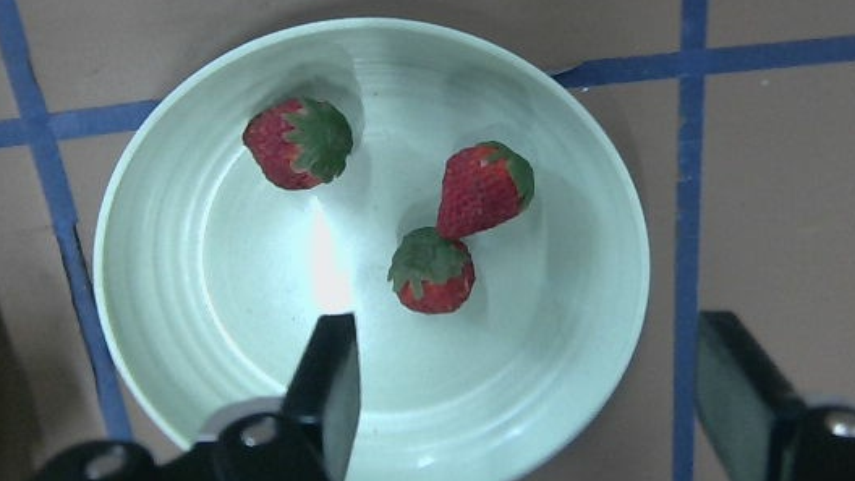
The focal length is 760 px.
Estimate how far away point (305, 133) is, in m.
0.244
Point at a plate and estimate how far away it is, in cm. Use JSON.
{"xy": [480, 391], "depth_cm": 31.1}
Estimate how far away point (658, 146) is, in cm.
29.0
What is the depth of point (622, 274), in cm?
28.8
